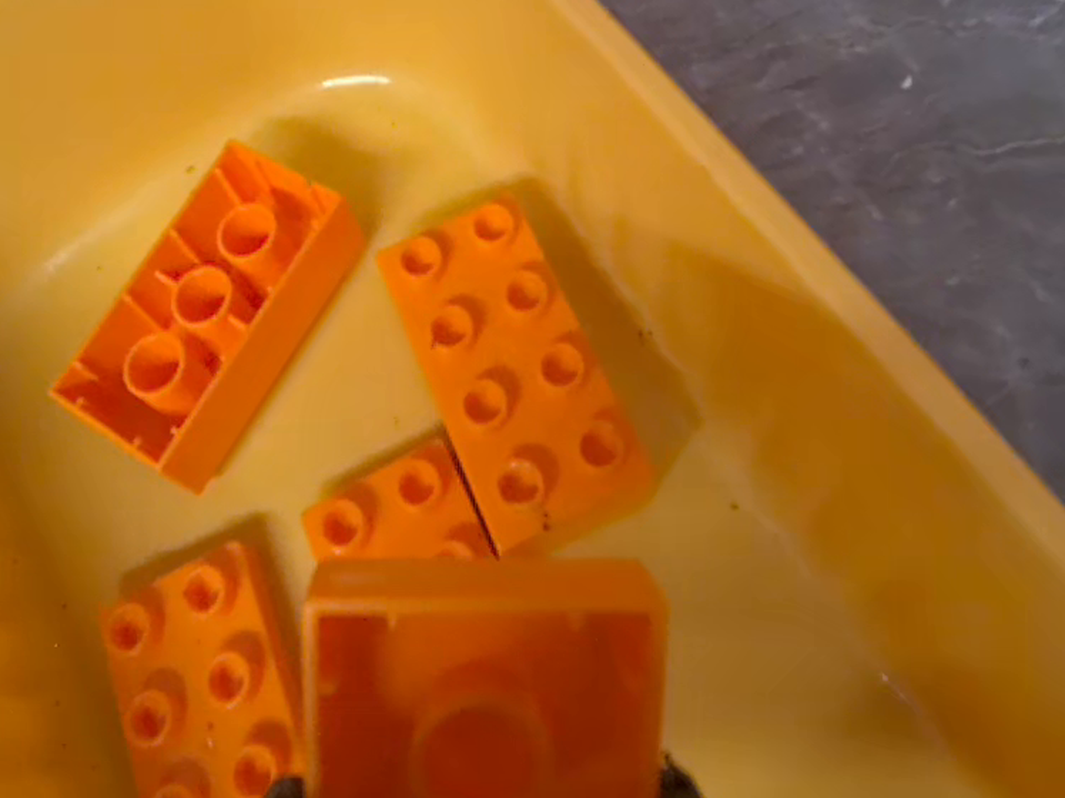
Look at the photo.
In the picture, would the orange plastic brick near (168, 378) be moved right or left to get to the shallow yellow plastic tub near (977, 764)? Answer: right
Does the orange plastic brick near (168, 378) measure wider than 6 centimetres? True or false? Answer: false
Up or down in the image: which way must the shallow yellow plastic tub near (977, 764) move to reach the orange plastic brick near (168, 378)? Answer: up
